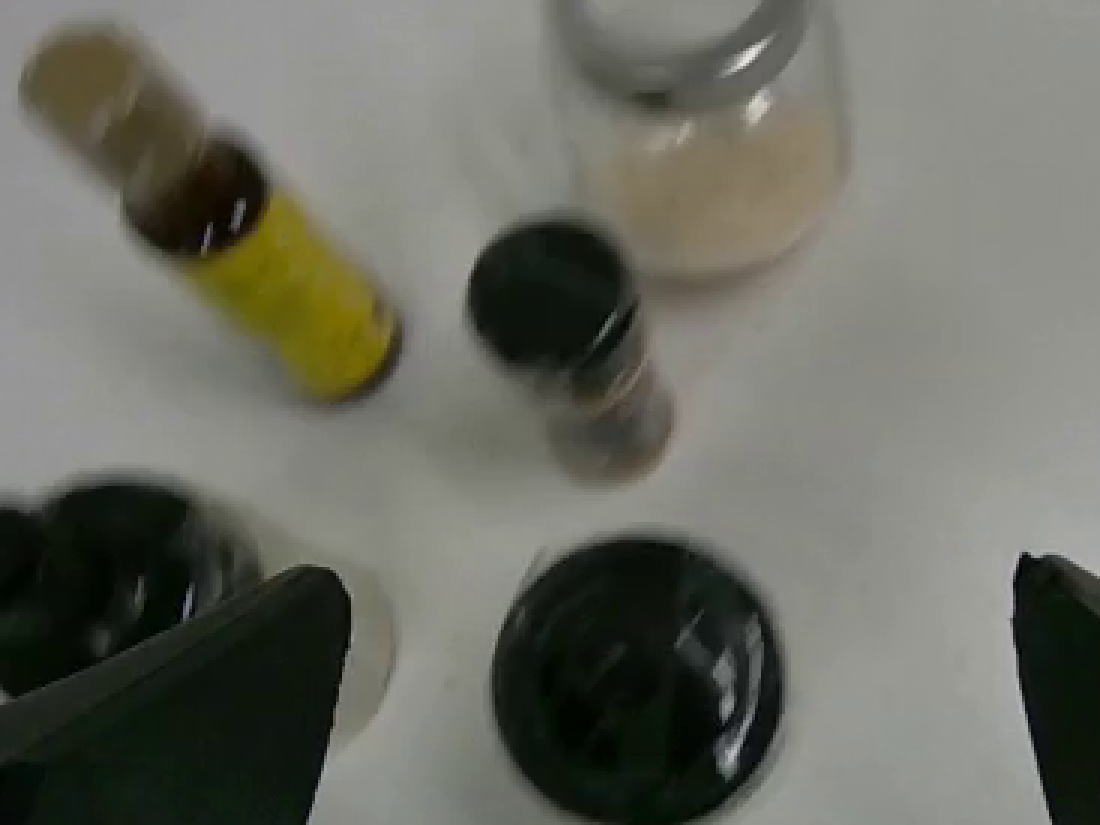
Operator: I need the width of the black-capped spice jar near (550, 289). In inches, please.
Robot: 1.3 in.
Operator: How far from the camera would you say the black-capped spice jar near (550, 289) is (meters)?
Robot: 0.272 m.
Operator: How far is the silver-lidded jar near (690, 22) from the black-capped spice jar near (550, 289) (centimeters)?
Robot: 8.2 cm.
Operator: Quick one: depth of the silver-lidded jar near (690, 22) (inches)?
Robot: 11.8 in.
